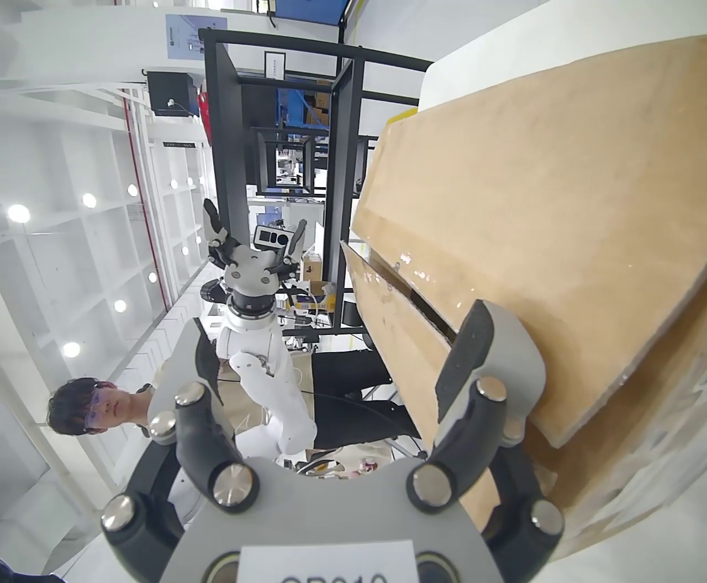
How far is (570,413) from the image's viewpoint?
2.97 inches

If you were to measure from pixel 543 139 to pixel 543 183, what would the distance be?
1.7 cm

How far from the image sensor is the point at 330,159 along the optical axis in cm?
94.9

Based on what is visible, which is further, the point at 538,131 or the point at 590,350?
the point at 538,131

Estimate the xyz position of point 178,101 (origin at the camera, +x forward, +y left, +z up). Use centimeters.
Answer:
(290.5, 191.0, 209.9)

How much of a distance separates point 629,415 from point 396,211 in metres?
0.170

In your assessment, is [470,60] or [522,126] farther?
[470,60]

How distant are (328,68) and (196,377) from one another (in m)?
4.088

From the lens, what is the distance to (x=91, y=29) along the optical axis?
241.7 centimetres

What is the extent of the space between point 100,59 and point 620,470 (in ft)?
14.658

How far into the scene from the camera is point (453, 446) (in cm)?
6.6

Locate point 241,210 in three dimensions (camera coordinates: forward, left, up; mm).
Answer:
(821, 326, 230)

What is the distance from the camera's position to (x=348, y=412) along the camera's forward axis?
0.864 meters

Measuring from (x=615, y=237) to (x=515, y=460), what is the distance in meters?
0.070

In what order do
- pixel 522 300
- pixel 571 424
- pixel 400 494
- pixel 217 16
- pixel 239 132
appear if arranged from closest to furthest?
pixel 400 494 → pixel 571 424 → pixel 522 300 → pixel 239 132 → pixel 217 16

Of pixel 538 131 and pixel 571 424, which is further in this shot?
pixel 538 131

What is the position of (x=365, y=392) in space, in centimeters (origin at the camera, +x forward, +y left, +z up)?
(93.8, -6.5, -37.5)

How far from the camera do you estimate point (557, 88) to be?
9.1 centimetres

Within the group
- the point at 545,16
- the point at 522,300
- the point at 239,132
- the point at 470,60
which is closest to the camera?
the point at 522,300

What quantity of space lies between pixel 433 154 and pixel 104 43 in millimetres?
4305

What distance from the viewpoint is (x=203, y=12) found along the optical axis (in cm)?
255.0

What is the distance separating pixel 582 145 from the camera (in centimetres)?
8.3

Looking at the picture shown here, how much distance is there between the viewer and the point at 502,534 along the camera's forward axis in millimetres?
59
